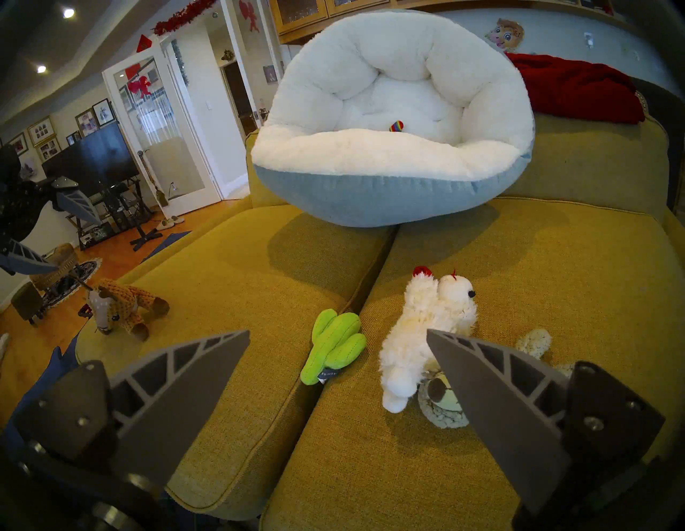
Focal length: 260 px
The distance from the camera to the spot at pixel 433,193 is 34.5 cm.
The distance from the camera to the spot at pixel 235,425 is 27.5 cm.
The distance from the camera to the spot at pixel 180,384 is 6.7 cm.
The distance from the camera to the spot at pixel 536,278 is 32.5 cm.
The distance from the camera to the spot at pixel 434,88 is 51.3 cm.
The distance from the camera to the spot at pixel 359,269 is 47.6 cm.
